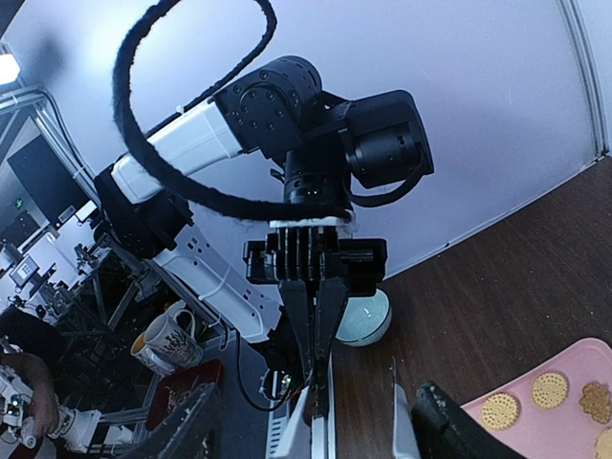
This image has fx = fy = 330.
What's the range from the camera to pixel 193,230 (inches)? Roughly 16.2 inches.
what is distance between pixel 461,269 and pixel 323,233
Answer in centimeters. Just about 47.8 centimeters.
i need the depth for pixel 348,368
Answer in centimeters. The depth is 50.9 centimeters.
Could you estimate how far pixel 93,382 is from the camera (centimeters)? I'd estimate 220.2 centimeters.
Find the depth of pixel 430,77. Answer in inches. I'd say 19.2 inches.
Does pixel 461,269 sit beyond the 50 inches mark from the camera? no
